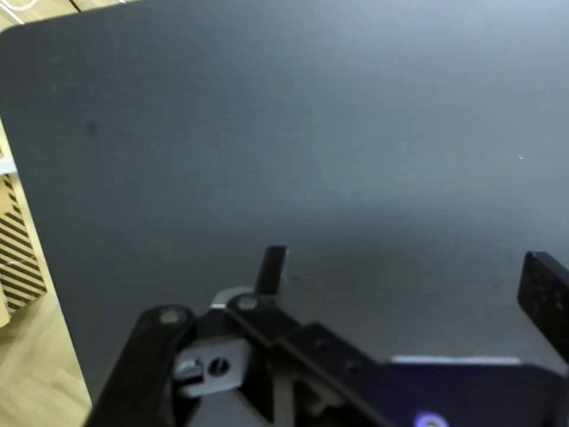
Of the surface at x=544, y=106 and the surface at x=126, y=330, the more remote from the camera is the surface at x=126, y=330.
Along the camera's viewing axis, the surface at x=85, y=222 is 56 cm out.
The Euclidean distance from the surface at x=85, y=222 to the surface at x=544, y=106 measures 54 cm.
